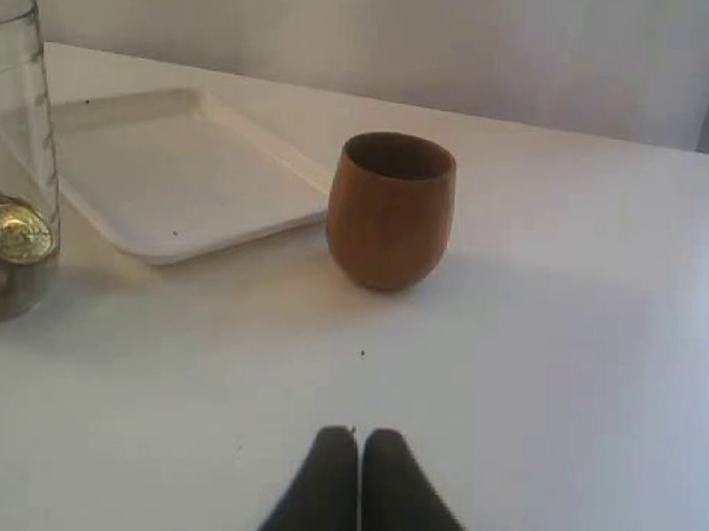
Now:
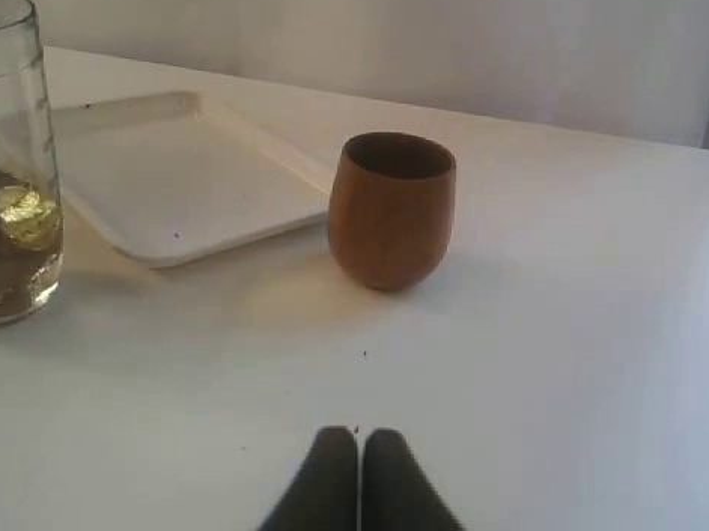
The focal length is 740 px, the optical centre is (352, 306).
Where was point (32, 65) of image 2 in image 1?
[33, 60]
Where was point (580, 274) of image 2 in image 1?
[578, 276]
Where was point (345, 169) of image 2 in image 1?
[344, 168]
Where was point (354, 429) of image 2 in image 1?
[352, 429]
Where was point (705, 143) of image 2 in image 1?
[701, 147]
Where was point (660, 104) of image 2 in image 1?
[658, 107]
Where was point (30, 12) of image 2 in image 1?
[32, 8]
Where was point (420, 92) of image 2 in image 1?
[420, 92]
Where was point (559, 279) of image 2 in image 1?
[557, 280]
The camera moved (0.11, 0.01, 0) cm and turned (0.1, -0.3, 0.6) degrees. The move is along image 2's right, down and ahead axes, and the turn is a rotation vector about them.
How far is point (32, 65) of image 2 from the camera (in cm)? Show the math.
Match in image 1: (33, 60)
Lens distortion: small
Corrected for the turn = (33, 60) rotated by (-0.1, 0.3, -0.6) degrees = (35, 65)
Shift in x = 35 - 32 = 3 px, too small to triangulate
Estimated depth: about 32.8 cm
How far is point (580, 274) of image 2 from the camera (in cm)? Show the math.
Match in image 1: (578, 276)
Lens distortion: small
Corrected for the turn = (578, 276) rotated by (-0.1, 0.3, -0.6) degrees = (582, 275)
Shift in x = 582 - 580 = 2 px, too small to triangulate
Estimated depth: about 48.5 cm
